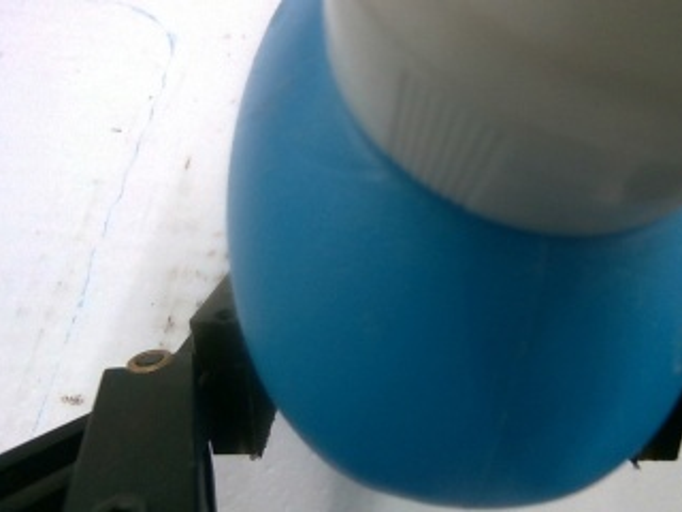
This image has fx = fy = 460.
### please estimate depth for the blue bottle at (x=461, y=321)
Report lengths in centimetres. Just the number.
6.3

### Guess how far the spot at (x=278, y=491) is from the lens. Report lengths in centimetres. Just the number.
18.0

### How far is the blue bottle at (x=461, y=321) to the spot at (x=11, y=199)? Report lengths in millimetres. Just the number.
229

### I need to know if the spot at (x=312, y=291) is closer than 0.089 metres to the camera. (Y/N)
Y.

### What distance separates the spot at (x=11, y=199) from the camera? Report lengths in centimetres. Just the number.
22.0

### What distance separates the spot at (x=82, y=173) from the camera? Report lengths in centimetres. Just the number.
22.5

